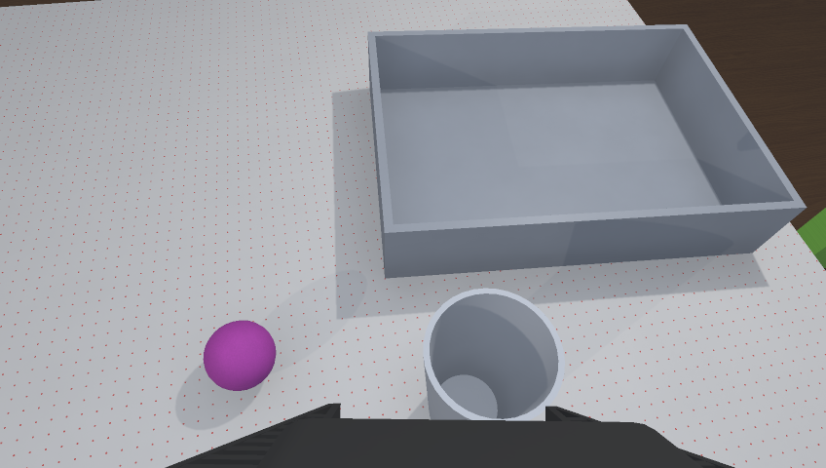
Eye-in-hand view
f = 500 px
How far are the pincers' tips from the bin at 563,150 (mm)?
I'd put it at 343mm.
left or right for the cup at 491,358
Pretty sure it's right.
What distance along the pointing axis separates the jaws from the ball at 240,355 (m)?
Around 0.140m to go.
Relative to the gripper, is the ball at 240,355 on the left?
Yes
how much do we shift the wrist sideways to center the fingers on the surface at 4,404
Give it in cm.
Approximately 26.2cm left.
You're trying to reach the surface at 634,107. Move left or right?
Hmm, right.
